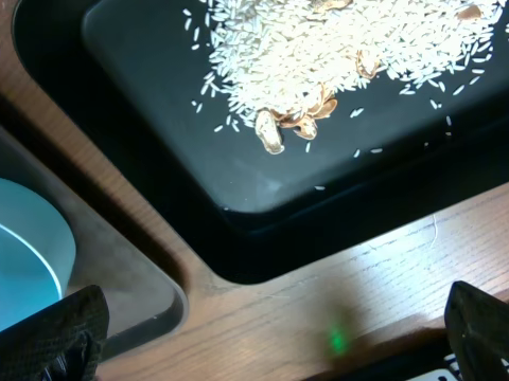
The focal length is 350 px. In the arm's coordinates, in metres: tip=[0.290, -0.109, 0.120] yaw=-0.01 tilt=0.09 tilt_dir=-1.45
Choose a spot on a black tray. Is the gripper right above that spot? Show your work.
Black tray: at (108, 57)
Going straight down, the gripper lands at: (268, 142)
Gap right in the picture ~ -0.085 m
Gap up in the picture ~ 0.048 m
Picture right, in the arm's axes = (cos(yaw), sin(yaw)) = (cos(-0.01), sin(-0.01)) = (1.000, -0.010)
Picture up, in the arm's axes = (-sin(yaw), cos(yaw)) = (0.010, 1.000)
Move = gap right * picture right + gap up * picture up = -0.085 * (1.000, -0.010) + 0.048 * (0.010, 1.000) = (-0.085, 0.049) m
Target = tip + move = (0.290, -0.109) + (-0.085, 0.049) = (0.205, -0.060) m
Distance to move = sqrt((-0.085)**2 + 0.049**2) = 0.098 m
Lined up (within 0.02 m)? 0.098 >= 0.02, so no
